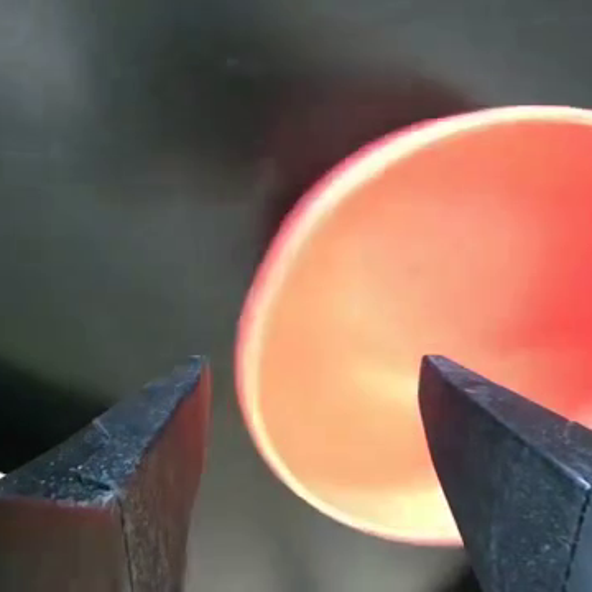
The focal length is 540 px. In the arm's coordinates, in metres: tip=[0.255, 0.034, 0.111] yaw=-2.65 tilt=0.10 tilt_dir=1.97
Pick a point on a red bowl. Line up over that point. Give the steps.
Red bowl: pixel (518, 244)
Where the gripper would land: (306, 213)
Gap right in the picture ≈ 0.077 m
Gap up in the picture ≈ -0.004 m
Picture right, in the arm's axes = (cos(yaw), sin(yaw)) = (cos(-2.65), sin(-2.65)) = (-0.882, -0.472)
Picture up, in the arm's axes = (-sin(yaw), cos(yaw)) = (0.472, -0.882)
Move = gap right × picture right + gap up × picture up = 0.077 × (-0.882, -0.472) + (-0.004) × (0.472, -0.882) = (-0.070, -0.033) m
Goal = tip + move = (0.255, 0.034) + (-0.070, -0.033) = (0.185, 0.001) m
Distance to move = √((-0.070)² + (-0.033)²) = 0.077 m
Lined up before moving (within 0.02 m)? 0.077 ≥ 0.02, so no
